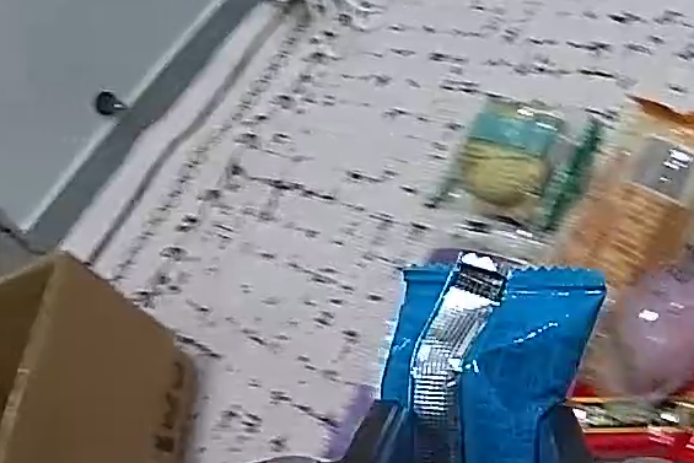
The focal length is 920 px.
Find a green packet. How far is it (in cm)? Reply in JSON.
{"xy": [520, 162], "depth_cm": 39.2}
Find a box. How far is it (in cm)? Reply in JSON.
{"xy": [28, 383], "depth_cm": 33.2}
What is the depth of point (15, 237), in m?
1.505
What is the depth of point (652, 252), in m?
0.314
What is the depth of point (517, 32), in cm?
47.7
